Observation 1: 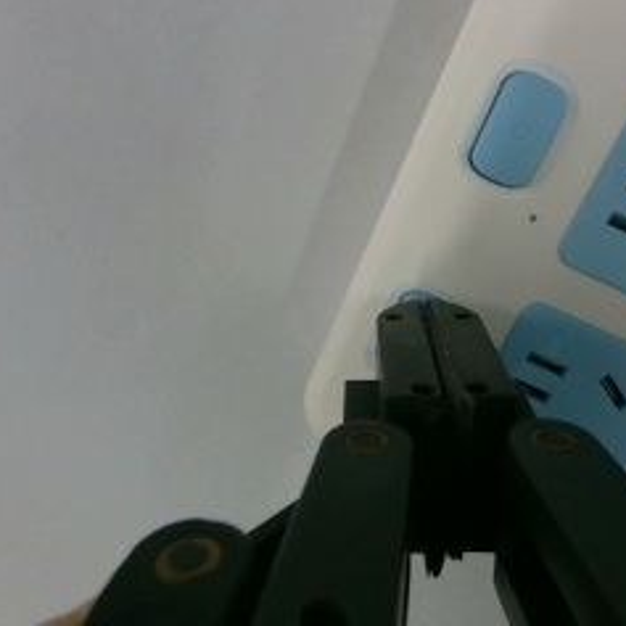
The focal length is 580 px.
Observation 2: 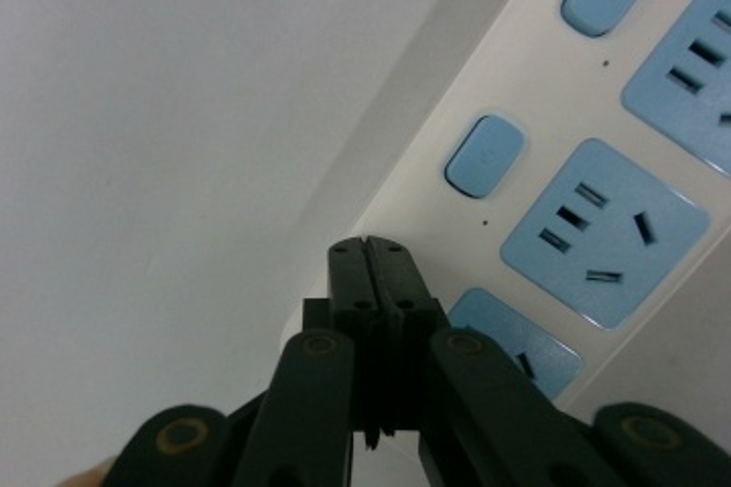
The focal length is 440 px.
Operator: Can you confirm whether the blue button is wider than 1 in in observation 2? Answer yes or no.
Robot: no
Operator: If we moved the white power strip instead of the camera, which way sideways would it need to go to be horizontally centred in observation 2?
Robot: left
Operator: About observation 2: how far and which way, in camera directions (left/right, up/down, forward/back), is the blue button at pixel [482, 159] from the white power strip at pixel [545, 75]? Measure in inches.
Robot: left by 0.5, down by 0.7 and forward by 0.1
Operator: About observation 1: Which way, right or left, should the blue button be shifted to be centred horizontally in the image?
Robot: left
